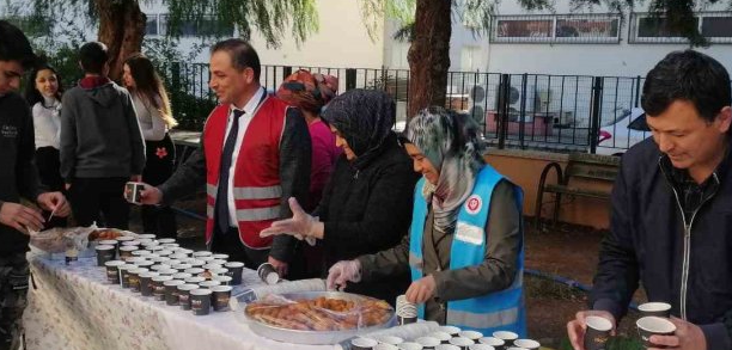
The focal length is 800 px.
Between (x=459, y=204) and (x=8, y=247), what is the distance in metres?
1.77

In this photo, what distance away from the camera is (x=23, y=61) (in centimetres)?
297

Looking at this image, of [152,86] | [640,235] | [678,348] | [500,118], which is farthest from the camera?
[500,118]

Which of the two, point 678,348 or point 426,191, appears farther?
point 426,191

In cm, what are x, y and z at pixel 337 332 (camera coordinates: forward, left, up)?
(227, 8, -45)

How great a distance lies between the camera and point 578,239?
24.8 ft

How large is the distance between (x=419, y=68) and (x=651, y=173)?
4.28 meters

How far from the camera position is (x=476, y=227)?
2.51 m

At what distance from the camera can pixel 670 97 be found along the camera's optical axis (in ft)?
6.02

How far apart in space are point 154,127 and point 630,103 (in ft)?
19.0

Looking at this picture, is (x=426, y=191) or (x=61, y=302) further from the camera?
(x=61, y=302)

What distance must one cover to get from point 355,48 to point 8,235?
15.8m

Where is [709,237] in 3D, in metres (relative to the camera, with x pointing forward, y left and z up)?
(1.94, -0.84, -0.15)

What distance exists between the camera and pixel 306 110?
14.1ft

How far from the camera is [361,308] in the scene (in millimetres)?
2479

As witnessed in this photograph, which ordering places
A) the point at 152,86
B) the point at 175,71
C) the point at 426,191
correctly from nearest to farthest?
the point at 426,191, the point at 152,86, the point at 175,71

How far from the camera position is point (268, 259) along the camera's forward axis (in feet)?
10.9

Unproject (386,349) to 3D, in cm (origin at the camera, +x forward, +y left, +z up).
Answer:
(204, -5, -45)

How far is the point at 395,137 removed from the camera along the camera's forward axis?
9.88 ft

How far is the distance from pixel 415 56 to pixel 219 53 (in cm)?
308

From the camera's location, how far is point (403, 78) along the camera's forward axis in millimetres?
16051

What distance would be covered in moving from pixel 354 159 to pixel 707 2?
4.22m

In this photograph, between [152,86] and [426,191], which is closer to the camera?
[426,191]
